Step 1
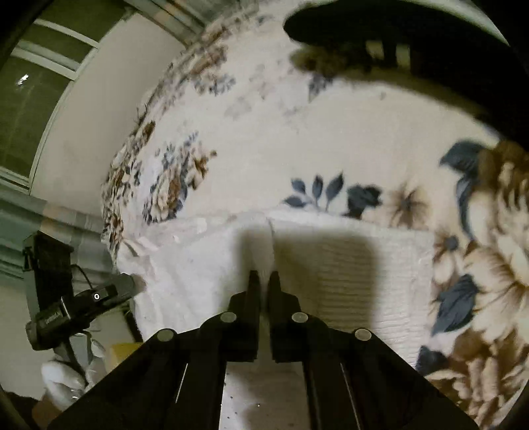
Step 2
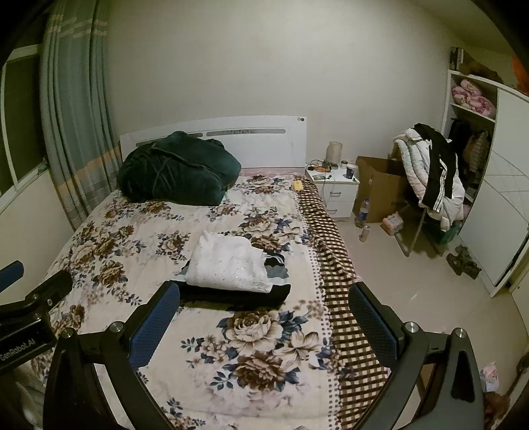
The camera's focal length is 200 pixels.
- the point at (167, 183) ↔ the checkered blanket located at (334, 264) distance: 41 in
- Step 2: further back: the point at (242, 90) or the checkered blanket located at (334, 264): The point at (242, 90)
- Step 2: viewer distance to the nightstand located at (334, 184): 62 in
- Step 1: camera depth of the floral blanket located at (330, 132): 8 in
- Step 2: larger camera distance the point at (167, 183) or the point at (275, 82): The point at (275, 82)
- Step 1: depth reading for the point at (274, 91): 10 in
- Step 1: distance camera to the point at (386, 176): 6 in
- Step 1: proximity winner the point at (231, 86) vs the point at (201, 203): The point at (201, 203)
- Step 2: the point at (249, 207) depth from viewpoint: 46 in
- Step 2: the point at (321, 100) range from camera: 58 in
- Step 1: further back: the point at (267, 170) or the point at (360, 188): The point at (267, 170)
